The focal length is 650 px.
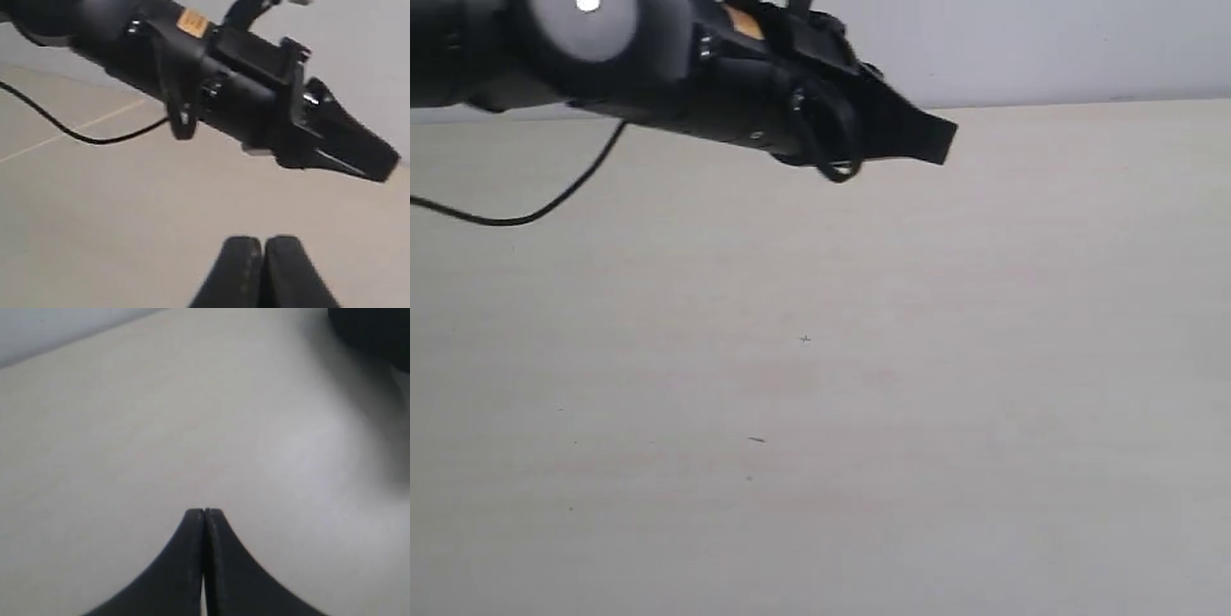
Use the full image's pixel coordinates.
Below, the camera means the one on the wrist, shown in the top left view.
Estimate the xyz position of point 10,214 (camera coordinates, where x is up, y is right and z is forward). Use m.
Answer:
(-0.077, -0.252, 0.889)

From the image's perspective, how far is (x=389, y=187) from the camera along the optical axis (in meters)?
0.81

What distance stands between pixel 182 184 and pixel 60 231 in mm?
167

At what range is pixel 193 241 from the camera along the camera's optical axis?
77.3 centimetres

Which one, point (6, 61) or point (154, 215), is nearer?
point (154, 215)

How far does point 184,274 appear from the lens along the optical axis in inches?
28.33

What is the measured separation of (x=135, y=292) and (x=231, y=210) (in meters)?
0.17

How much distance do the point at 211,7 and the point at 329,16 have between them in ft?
0.65

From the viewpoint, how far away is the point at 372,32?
2.580 feet

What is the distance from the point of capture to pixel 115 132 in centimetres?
107.9

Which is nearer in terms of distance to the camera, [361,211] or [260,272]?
[260,272]

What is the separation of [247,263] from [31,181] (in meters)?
0.90

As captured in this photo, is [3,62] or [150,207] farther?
[3,62]

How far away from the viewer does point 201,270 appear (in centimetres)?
72.2

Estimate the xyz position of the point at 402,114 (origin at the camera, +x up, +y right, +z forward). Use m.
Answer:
(0.049, 0.252, 0.818)

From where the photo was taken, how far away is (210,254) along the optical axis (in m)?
0.74

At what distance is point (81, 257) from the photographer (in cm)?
77.6
